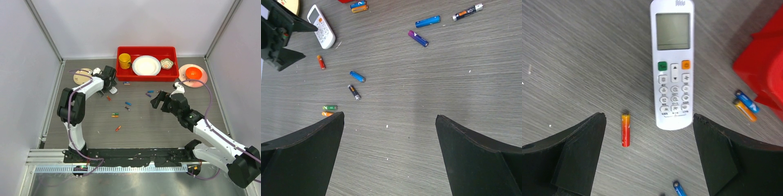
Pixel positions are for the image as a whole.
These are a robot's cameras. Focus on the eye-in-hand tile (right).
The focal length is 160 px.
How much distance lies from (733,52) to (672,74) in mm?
96

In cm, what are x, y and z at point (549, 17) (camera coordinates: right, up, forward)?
(-10.6, 8.3, 16.2)

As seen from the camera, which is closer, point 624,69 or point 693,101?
point 624,69

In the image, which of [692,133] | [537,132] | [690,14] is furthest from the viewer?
[692,133]

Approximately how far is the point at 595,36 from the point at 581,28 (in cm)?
1.6

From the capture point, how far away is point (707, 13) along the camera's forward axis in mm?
189

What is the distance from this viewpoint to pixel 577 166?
0.09m

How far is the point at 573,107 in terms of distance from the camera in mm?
189

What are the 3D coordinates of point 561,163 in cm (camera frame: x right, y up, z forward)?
(-4.4, -3.1, 7.7)

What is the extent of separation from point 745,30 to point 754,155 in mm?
194

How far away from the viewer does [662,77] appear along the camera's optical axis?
0.17 m

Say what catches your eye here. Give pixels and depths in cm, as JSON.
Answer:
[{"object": "worktop", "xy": [583, 61], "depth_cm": 17.8}]

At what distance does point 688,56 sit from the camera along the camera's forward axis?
0.574ft

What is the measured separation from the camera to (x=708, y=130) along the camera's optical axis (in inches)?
4.38

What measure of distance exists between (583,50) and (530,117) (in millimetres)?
100

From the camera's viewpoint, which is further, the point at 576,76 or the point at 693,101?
the point at 693,101

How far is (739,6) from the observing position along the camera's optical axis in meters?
0.19

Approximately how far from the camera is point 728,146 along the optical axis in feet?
0.27
